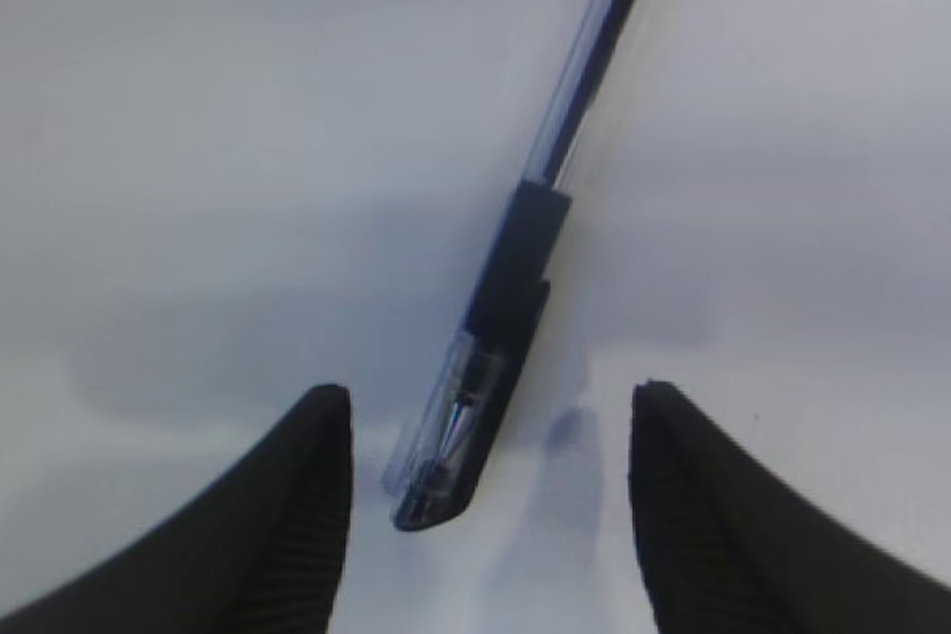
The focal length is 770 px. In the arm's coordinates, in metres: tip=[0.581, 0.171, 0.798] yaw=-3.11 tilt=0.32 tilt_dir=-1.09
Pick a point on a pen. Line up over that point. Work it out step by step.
Pen: pixel (486, 355)
Spot straight below the gripper: (504, 398)
Offset right in the picture ≈ -0.003 m
Offset up in the picture ≈ 0.008 m
Picture right, in the arm's axes = (cos(yaw), sin(yaw)) = (cos(-3.11), sin(-3.11)) = (-1.000, -0.032)
Picture up, in the arm's axes = (-sin(yaw), cos(yaw)) = (0.032, -1.000)
Move = offset right · picture right + offset up · picture up = -0.003 · (-1.000, -0.032) + 0.008 · (0.032, -1.000) = (0.003, -0.008) m
Goal = tip + move = (0.581, 0.171) + (0.003, -0.008) = (0.584, 0.163) m
Distance to move = √(0.003² + (-0.008)²) = 0.009 m
Lined up to begin with (within 0.02 m)? 0.009 < 0.02, so yes
